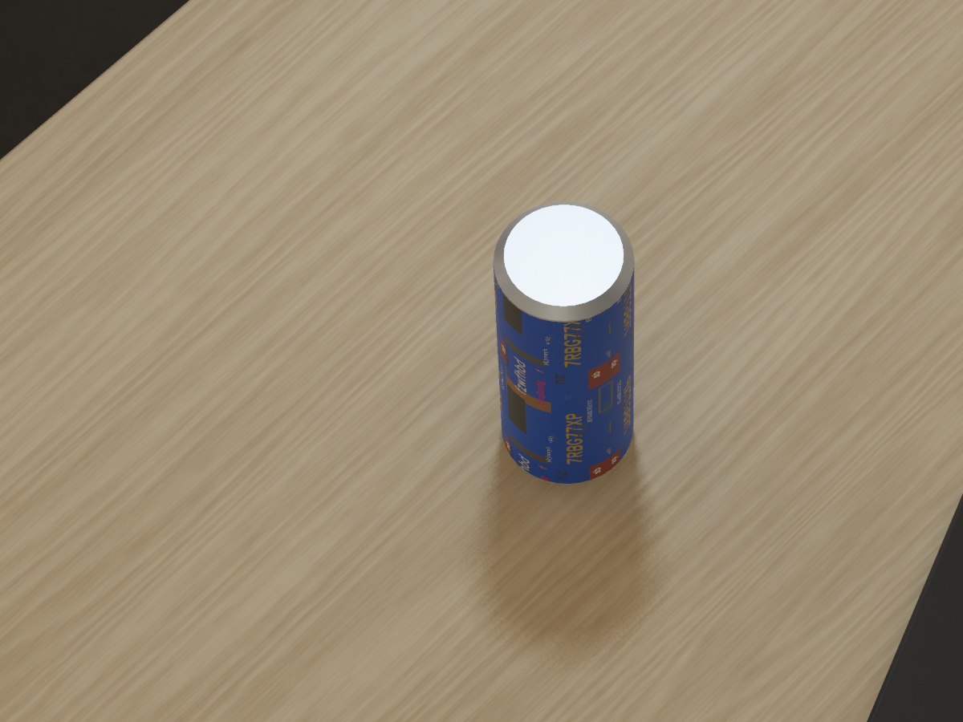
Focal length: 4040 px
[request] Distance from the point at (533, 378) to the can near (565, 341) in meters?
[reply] 0.03 meters
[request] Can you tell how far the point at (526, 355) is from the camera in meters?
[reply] 1.54 meters
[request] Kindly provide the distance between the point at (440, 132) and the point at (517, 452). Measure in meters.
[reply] 0.17 meters
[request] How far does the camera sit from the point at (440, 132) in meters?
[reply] 1.71 meters
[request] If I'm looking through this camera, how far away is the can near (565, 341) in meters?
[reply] 1.52 meters
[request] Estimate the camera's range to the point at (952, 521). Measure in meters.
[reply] 1.60 meters
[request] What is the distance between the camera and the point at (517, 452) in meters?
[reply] 1.61 meters
